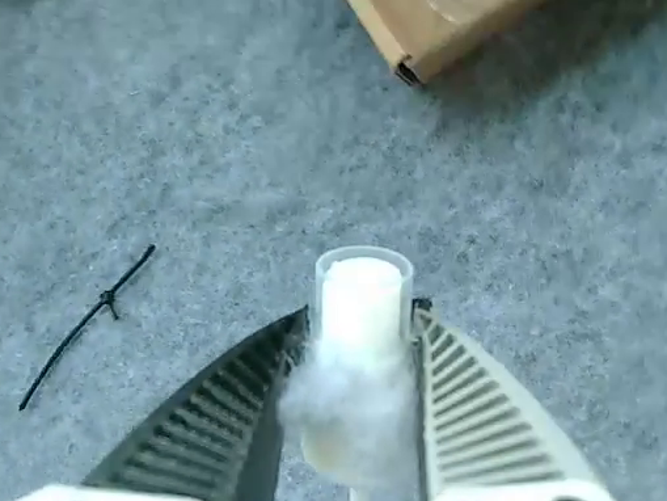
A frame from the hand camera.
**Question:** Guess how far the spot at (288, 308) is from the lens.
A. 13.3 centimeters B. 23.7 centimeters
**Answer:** B. 23.7 centimeters

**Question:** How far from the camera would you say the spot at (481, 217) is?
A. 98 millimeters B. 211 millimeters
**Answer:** B. 211 millimeters

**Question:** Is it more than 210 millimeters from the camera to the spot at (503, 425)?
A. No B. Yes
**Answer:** A. No

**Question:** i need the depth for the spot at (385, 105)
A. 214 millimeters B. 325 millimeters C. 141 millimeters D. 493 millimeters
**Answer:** A. 214 millimeters

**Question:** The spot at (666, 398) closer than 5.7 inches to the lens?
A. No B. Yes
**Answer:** A. No

